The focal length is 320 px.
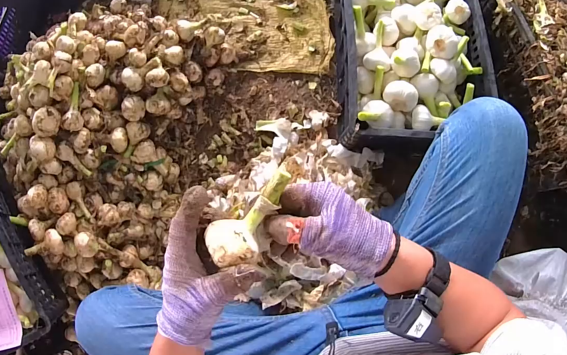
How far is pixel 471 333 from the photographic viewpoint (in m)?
0.27

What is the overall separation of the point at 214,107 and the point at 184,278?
0.57m

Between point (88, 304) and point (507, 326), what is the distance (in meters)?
0.55

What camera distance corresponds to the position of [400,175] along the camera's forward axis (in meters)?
0.73

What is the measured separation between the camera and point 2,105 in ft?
2.17

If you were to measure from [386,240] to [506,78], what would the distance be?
616 mm

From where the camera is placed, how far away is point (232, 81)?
0.78m

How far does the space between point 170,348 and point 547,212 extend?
2.900 feet

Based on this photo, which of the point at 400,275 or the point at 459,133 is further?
the point at 459,133

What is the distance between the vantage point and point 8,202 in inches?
22.40

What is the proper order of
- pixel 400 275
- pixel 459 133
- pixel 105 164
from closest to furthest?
pixel 400 275, pixel 459 133, pixel 105 164

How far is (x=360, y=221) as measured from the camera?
0.27 metres

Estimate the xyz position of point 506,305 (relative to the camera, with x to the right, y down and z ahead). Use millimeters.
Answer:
(237, 145, 262)

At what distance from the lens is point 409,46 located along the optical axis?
540 millimetres

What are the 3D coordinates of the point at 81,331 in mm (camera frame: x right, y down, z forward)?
(-303, 248, 378)

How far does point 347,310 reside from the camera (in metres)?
0.42

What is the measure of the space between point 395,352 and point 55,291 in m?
0.73

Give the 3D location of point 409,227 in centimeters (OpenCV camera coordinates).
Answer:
(17.8, 7.4, 42.9)

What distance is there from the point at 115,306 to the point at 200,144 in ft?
1.50

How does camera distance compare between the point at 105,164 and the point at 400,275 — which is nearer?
the point at 400,275

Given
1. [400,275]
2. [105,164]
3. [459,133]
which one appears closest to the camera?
[400,275]

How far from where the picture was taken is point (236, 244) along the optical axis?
0.884 ft
